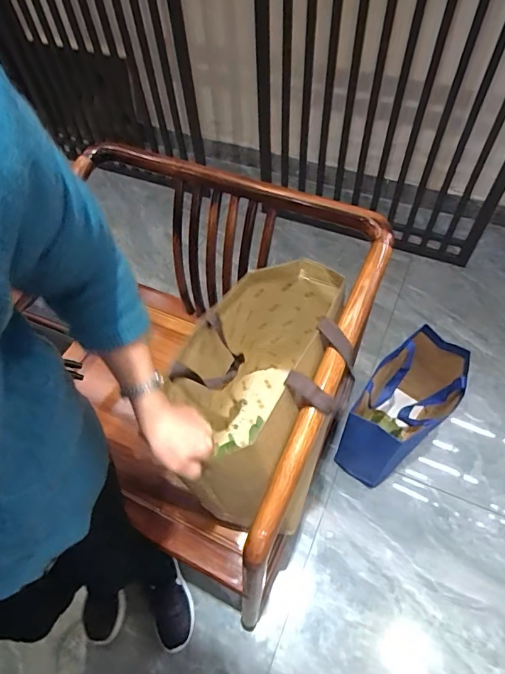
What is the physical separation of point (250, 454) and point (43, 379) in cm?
25.1

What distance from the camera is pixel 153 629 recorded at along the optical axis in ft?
3.395

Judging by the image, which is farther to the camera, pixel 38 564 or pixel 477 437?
pixel 477 437

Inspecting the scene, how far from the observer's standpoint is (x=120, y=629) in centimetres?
103.7

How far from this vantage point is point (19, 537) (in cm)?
39.8

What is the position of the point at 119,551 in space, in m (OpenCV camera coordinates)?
(-0.318, 0.512, 1.035)

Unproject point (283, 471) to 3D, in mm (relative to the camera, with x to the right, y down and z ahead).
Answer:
(41, 175, 565)

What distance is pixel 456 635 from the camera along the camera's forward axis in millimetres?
1024

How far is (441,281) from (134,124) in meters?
1.553

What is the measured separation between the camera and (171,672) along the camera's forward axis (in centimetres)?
101.3

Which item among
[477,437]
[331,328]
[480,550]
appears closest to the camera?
[331,328]

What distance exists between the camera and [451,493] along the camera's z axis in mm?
1199

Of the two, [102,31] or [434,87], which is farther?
[102,31]

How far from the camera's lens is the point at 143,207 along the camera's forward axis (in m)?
1.941

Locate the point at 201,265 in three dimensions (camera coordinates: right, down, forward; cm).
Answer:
(-11.0, -15.4, 93.3)

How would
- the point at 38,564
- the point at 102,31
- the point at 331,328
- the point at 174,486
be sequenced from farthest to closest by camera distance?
the point at 102,31 > the point at 174,486 > the point at 331,328 > the point at 38,564

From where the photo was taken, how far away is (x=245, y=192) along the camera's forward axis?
772 mm

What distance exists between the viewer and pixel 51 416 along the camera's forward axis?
16.50 inches

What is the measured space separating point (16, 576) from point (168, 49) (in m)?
1.892

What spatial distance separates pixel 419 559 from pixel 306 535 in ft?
0.956

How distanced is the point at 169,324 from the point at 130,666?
81.2cm

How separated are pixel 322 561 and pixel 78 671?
0.640 m

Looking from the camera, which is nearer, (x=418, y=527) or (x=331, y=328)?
(x=331, y=328)
